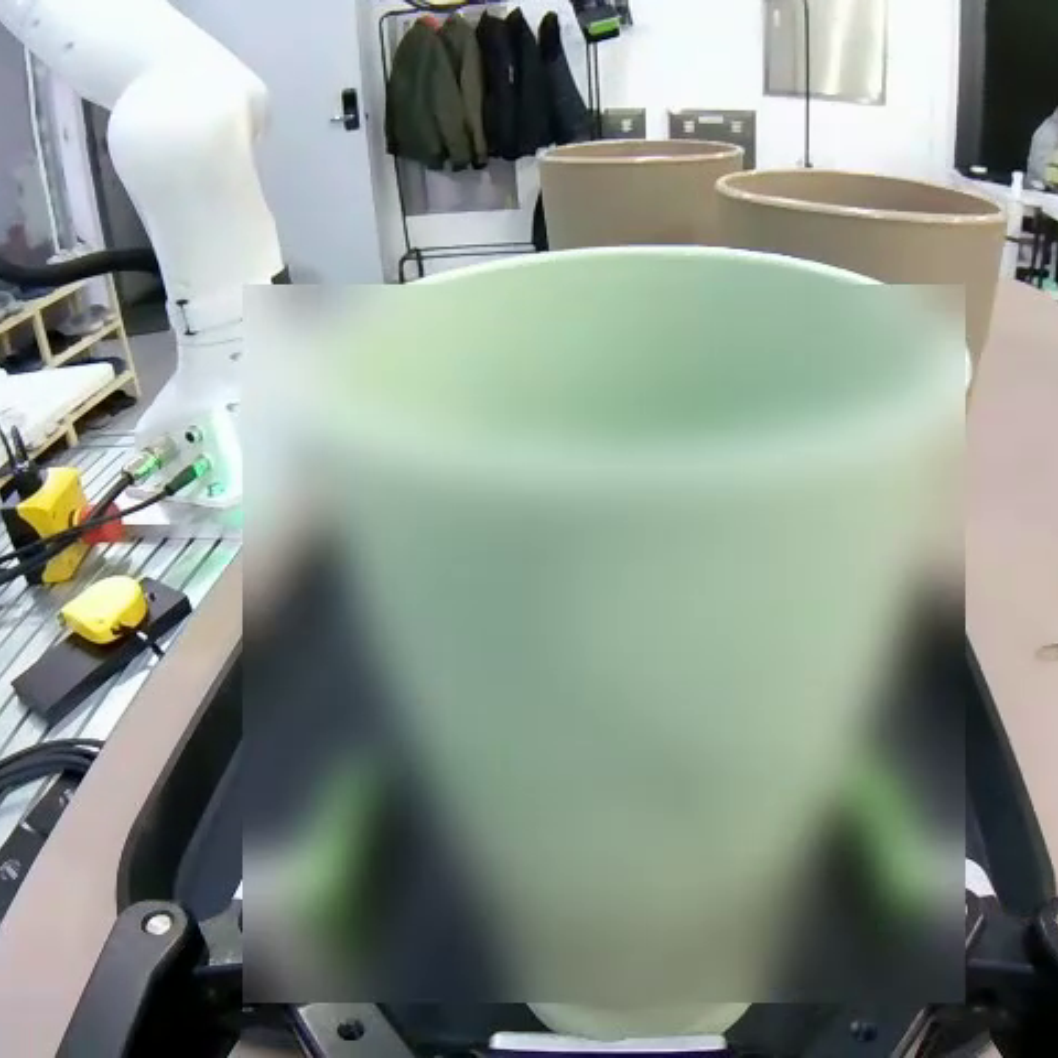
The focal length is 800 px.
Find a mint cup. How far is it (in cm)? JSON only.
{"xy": [644, 474], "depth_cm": 8.8}
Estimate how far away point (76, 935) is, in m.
0.185
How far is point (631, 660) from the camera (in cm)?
8.6
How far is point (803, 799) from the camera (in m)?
0.085
